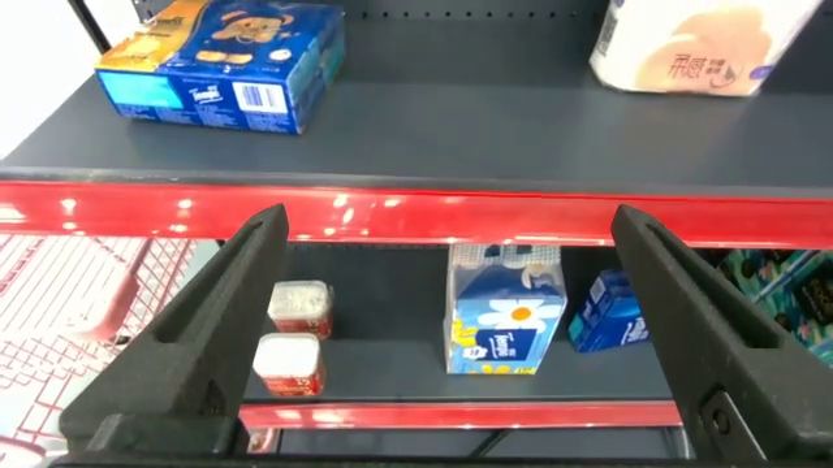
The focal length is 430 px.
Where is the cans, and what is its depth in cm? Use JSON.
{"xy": [293, 345], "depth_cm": 59.7}
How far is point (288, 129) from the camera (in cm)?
34.2
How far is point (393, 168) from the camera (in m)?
0.322
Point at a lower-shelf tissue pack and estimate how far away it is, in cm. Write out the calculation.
Position in the image: (505, 324)
Edges: (447, 309), (565, 309)
Size in pixels = 565 - 447 = 118 px
True size ≈ 14.4 cm
Depth = focal length × true size / size in pixels = 430 × 14.4 / 118 = 52.5 cm
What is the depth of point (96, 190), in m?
0.306
